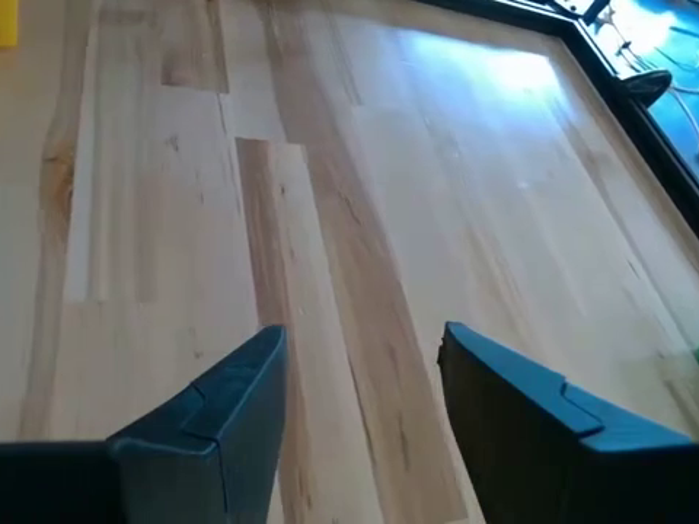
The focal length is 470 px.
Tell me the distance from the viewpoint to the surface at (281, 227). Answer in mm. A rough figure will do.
269 mm
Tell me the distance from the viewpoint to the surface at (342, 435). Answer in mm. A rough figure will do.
219 mm
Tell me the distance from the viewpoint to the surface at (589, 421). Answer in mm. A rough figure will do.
64 mm
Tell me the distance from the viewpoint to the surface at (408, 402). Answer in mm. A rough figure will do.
241 mm
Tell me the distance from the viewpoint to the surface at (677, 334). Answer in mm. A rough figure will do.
351 mm
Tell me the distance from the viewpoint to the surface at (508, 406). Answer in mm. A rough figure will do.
74 mm
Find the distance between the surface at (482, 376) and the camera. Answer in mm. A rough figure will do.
82 mm
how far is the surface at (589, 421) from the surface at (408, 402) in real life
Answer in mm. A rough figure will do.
183 mm
